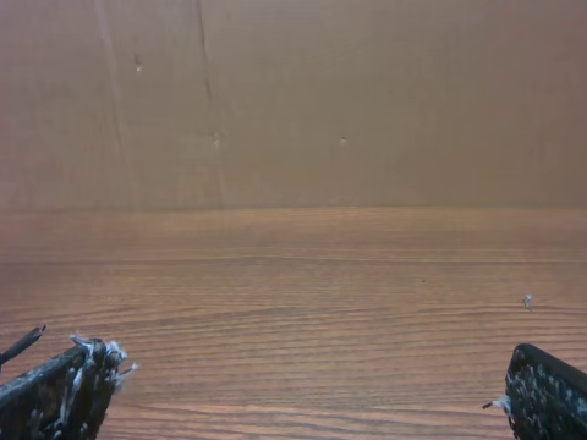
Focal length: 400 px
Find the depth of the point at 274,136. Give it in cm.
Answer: That's 59.8 centimeters.
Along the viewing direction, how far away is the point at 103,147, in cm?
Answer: It's 62.7 centimeters away.
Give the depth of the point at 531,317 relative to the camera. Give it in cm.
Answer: 37.1 centimeters.
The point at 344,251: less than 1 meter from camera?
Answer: Yes.
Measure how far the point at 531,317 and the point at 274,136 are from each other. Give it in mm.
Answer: That's roughly 409 millimeters.
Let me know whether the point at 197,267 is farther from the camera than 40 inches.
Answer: No.
